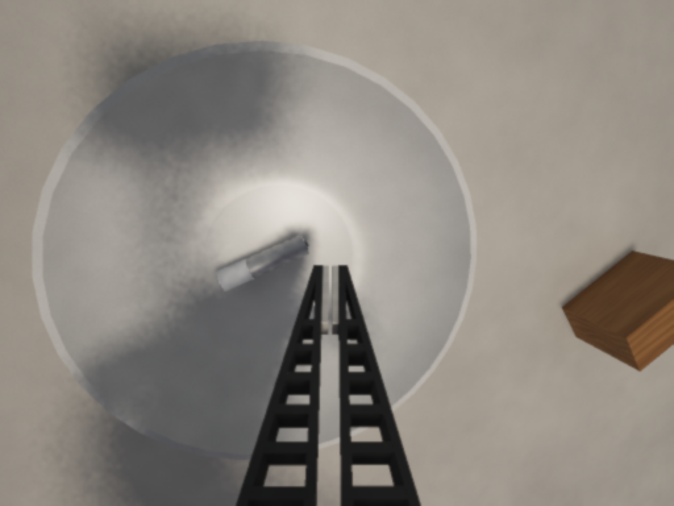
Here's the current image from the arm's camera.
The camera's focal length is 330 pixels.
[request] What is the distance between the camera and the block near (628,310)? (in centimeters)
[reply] 19.6
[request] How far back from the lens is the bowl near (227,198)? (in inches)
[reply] 6.0
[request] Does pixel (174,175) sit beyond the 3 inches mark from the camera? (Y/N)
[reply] Y
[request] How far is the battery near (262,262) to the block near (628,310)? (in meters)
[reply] 0.214
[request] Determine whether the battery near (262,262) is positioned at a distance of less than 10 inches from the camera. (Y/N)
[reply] Y
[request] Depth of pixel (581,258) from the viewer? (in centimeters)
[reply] 21.7
